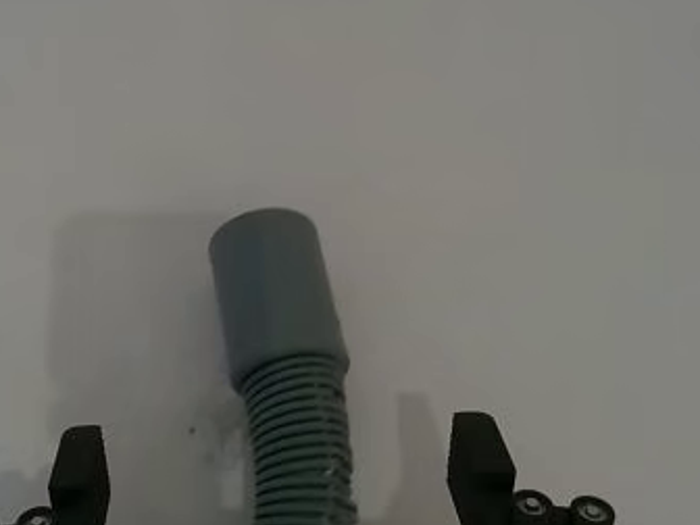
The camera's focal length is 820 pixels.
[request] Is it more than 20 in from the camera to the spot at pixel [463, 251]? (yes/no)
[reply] No
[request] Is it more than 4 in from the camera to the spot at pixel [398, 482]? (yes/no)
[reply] Yes
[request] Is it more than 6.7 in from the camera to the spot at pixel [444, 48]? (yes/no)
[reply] Yes
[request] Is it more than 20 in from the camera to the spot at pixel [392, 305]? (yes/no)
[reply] No
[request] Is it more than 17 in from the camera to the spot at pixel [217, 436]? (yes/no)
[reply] No
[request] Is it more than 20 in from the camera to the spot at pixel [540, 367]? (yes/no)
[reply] No
